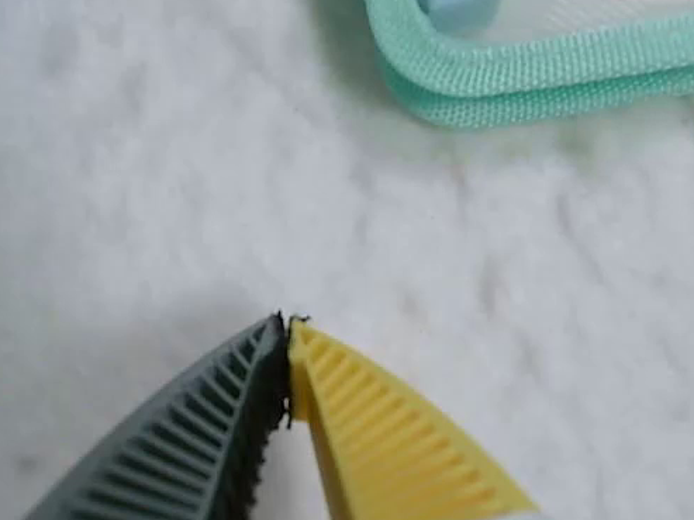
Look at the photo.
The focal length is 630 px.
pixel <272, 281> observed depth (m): 0.159
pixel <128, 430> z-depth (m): 0.098
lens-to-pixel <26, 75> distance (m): 0.171
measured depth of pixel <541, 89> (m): 0.153
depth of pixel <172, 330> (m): 0.159
